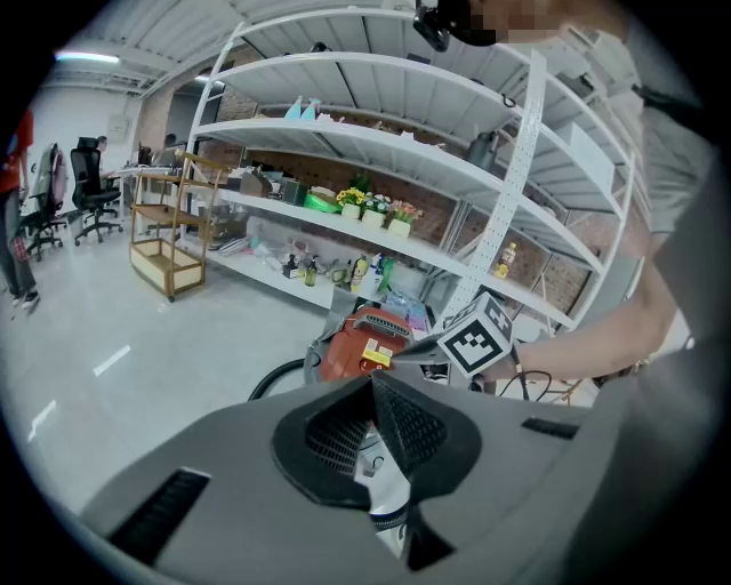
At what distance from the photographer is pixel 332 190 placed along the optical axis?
4.157ft

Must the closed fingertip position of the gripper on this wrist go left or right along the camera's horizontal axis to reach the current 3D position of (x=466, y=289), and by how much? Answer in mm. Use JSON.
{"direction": "right", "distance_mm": 461}

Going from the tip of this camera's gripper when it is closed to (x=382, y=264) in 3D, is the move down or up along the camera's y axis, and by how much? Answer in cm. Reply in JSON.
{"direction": "up", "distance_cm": 21.3}

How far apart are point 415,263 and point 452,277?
357mm

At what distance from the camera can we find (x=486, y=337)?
0.171 meters

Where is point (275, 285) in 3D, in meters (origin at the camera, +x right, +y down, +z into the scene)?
(-0.547, -0.029, 0.927)

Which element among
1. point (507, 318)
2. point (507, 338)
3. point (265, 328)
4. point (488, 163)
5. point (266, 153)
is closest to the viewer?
point (507, 338)

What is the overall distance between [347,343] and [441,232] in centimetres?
127.1

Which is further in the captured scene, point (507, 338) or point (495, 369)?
point (495, 369)

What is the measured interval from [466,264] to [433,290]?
722mm

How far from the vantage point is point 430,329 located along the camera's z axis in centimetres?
110.6

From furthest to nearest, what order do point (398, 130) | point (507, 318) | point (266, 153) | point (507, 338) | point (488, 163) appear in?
point (266, 153) > point (398, 130) > point (488, 163) > point (507, 318) > point (507, 338)

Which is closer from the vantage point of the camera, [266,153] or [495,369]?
[495,369]

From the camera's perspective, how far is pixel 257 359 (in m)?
0.656

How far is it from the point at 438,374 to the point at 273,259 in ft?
3.605

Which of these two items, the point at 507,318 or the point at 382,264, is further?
the point at 382,264

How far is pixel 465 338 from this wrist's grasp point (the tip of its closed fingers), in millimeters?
128

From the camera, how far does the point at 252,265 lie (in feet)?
3.200

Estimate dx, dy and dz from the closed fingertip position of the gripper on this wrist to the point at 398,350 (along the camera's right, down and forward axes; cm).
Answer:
(5.7, 8.7, 27.7)

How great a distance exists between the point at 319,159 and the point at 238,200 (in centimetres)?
77.6

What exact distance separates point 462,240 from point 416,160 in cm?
82.2

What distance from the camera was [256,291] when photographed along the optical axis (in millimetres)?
1032

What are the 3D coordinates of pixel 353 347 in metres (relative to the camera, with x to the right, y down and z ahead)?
(-0.036, 0.124, 0.356)

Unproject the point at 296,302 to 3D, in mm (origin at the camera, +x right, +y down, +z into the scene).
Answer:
(-488, 81, 1086)

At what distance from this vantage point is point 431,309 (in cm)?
132.4

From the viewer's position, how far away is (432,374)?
24.5cm

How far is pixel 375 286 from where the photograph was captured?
3.594 feet
